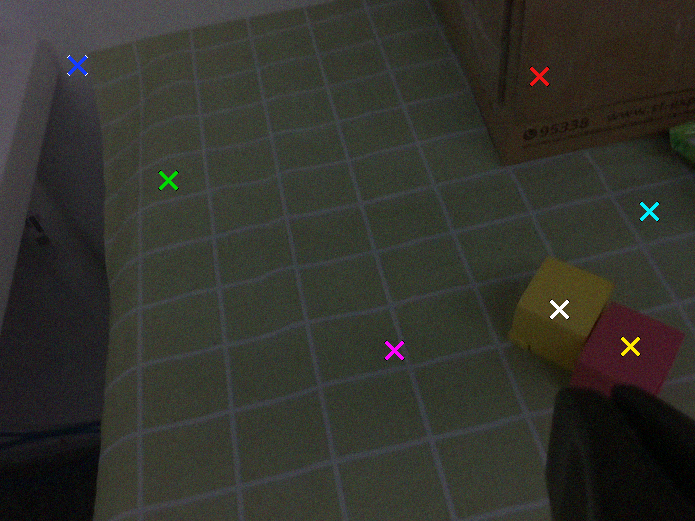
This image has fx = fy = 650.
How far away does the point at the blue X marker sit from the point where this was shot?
57.3 cm
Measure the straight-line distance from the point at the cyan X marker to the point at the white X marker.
11.9 cm
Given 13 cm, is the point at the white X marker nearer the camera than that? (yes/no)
no
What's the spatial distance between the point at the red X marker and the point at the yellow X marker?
15.6 cm
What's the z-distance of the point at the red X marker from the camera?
36.2 cm
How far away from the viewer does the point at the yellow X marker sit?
30.1 cm
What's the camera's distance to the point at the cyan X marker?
39.1 cm
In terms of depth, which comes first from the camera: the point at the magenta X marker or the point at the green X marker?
the point at the magenta X marker
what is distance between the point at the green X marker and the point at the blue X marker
19.6 cm
